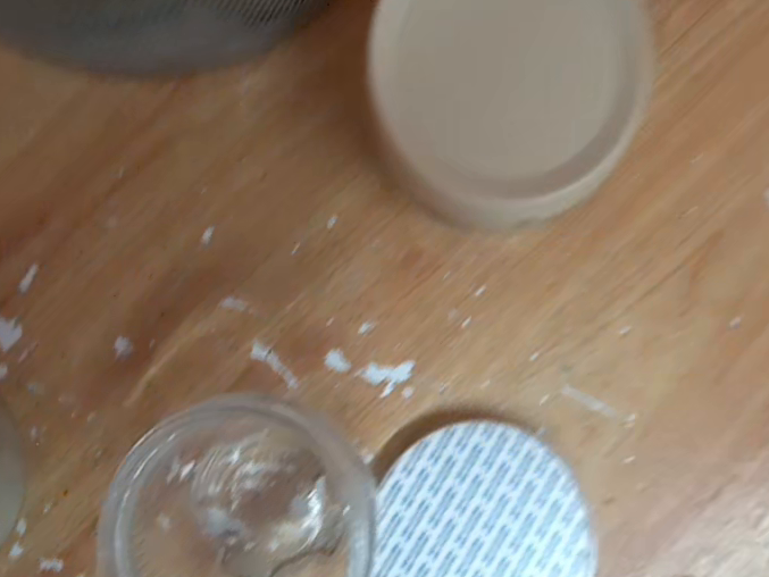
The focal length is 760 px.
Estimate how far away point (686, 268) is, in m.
0.294
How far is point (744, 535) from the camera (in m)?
0.289
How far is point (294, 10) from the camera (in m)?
0.278
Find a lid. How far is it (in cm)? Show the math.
Location: (508, 35)
Opposite edges: (372, 102), (648, 25)
Span in pixels = √((648 - 372)² + (102 - 25)²) = 287 px
Actual span ≈ 8.0 cm
Depth = focal length × actual span / span in pixels = 760 × 8.0 / 287 = 21.2 cm
